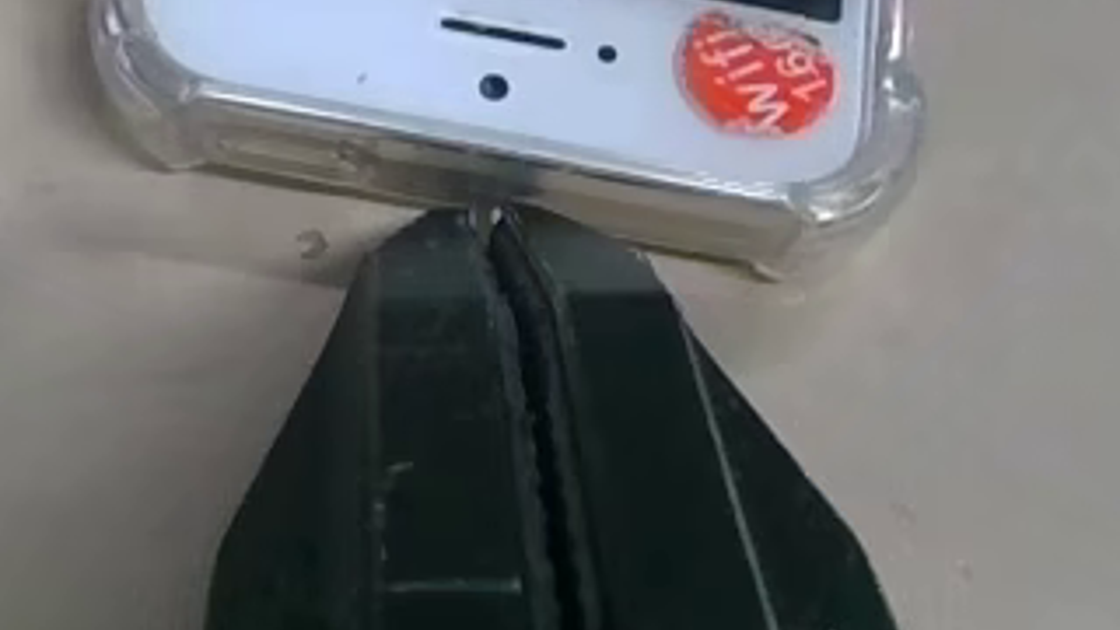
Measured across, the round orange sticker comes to 0.5 inches.
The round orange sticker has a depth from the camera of 4.1 inches.
